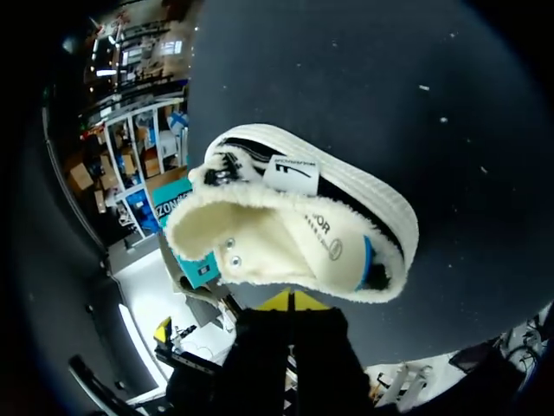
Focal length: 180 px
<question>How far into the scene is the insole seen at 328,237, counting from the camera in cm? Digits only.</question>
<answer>13</answer>
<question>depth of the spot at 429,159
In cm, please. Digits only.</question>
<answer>9</answer>
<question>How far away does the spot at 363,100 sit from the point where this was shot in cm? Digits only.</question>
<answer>10</answer>
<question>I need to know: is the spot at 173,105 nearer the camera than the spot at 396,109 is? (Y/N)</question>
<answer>N</answer>
